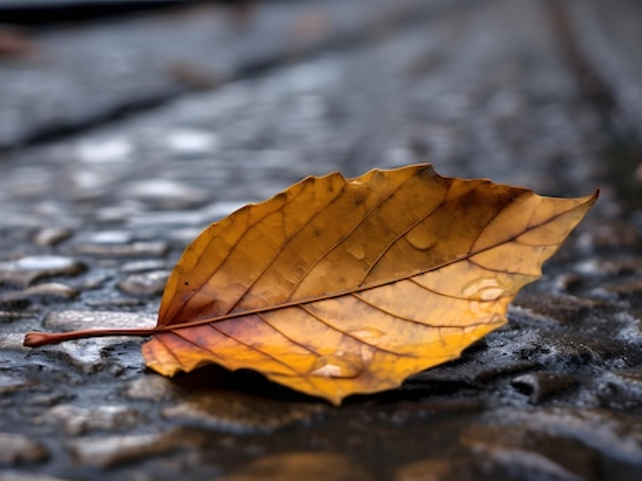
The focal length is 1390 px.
What's the depth to the water droplet on leaf near (336, 366)? No need to be exact. 21 cm
Estimate the true distance between the water droplet on leaf near (336, 366) and the leaf stem near (81, 335). No need to be exact. 5 cm
Estimate depth: the dry leaf near (355, 280). No need to be exact. 23 cm
What's the depth to the spot at (288, 211)? No need to be exact. 23 cm
Give me the depth of the leaf stem near (81, 335). No need to be exact. 23 cm
How far is the spot at (310, 343) from where the picture was taken? No need to be exact. 22 cm
Tell me the distance between the camera and the spot at (417, 336). No need to be exact. 22 cm
